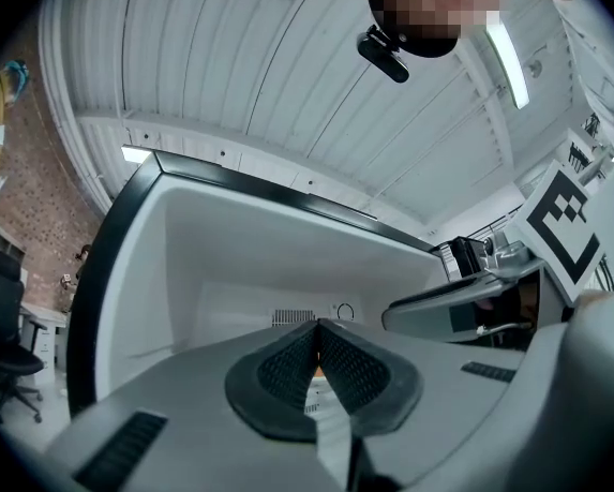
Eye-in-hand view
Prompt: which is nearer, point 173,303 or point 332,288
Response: point 173,303

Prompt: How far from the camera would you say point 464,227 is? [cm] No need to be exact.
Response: 495 centimeters

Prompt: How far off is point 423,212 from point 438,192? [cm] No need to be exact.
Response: 58 centimeters

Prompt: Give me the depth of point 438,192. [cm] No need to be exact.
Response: 220 centimeters

